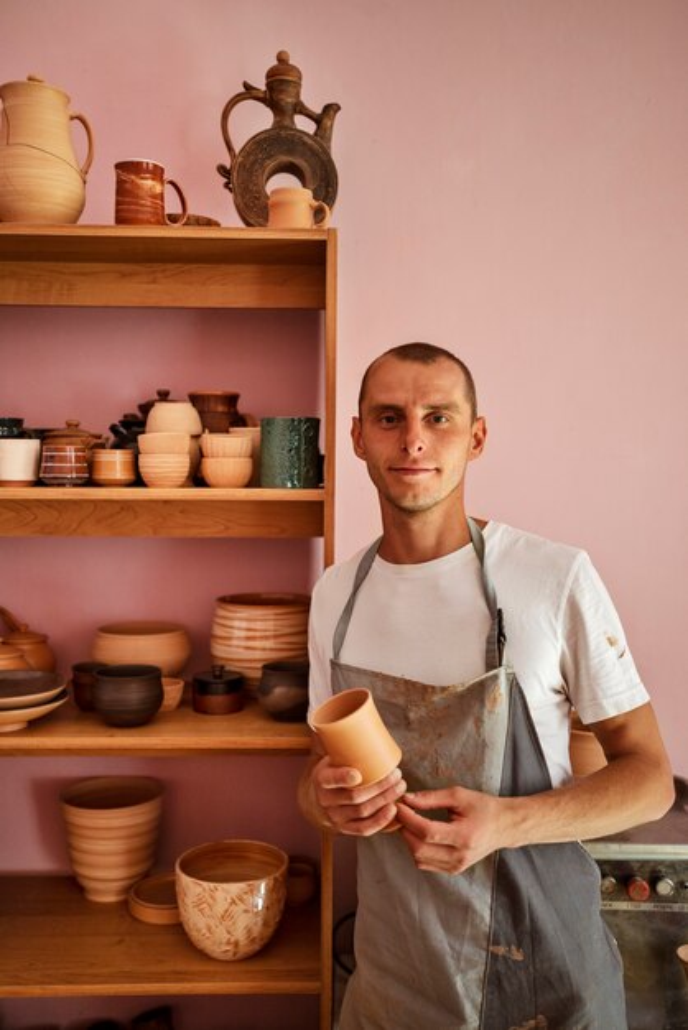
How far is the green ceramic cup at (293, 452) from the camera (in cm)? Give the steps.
Endpoints: (290, 416), (290, 489)
Real size ≈ 16.9 cm
Size in the image = 489 - 416 = 73 px
Focal length ≈ 870 px
Distance from the camera = focal length × real size / size in the image = 870 × 16.9 / 73 = 201.4 cm
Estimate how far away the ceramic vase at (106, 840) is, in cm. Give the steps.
Endpoints: (111, 776), (111, 903)
Real size ≈ 33.1 cm
Size in the image = 903 - 776 = 127 px
Distance from the camera = focal length × real size / size in the image = 870 × 33.1 / 127 = 226.7 cm
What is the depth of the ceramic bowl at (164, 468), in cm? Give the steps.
Endpoints: (138, 470), (190, 470)
Real size ≈ 12.2 cm
Size in the image = 190 - 138 = 52 px
Distance from the camera = focal length × real size / size in the image = 870 × 12.2 / 52 = 204.1 cm
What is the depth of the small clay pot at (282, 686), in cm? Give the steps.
Endpoints: (282, 660), (282, 720)
Real size ≈ 14.1 cm
Size in the image = 720 - 660 = 60 px
Distance from the camera = focal length × real size / size in the image = 870 × 14.1 / 60 = 204.4 cm
